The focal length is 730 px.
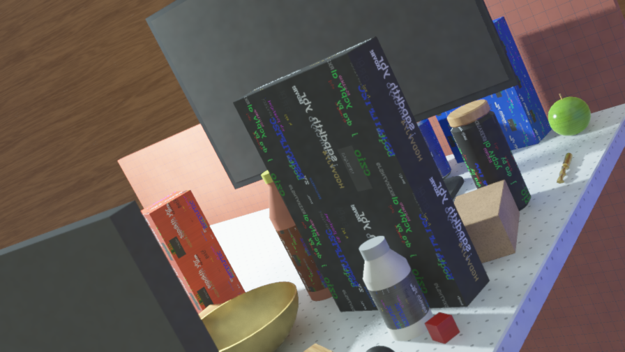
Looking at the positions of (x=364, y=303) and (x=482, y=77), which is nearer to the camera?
(x=364, y=303)

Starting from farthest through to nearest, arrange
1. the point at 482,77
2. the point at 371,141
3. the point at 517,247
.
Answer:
the point at 482,77 → the point at 517,247 → the point at 371,141

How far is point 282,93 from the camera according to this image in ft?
2.674

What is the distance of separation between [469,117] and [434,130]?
1.762ft

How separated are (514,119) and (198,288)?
0.583 meters

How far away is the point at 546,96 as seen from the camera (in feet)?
4.340

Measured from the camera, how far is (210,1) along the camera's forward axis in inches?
46.94

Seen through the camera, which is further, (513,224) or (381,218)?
(513,224)

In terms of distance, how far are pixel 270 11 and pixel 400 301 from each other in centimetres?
57.3

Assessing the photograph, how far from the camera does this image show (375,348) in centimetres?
69.9

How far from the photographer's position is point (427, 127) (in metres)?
1.258

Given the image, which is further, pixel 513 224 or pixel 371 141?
pixel 513 224

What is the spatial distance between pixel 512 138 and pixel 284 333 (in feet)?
1.854

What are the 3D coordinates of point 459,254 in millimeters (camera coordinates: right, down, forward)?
(159, 85, 788)

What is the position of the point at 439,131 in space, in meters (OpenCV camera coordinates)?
(0.255, -0.089, 1.471)

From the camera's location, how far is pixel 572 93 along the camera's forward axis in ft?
4.251

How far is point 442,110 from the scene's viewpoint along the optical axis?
109.2cm

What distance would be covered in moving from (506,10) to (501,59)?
1.018 ft

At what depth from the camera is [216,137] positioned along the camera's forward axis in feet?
4.255

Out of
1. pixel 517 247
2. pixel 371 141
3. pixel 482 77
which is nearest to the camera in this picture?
pixel 371 141

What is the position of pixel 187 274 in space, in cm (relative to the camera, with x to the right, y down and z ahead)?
(-18.6, 14.8, 109.0)

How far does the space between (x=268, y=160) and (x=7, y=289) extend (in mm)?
435

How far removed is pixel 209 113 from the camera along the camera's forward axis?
4.207ft
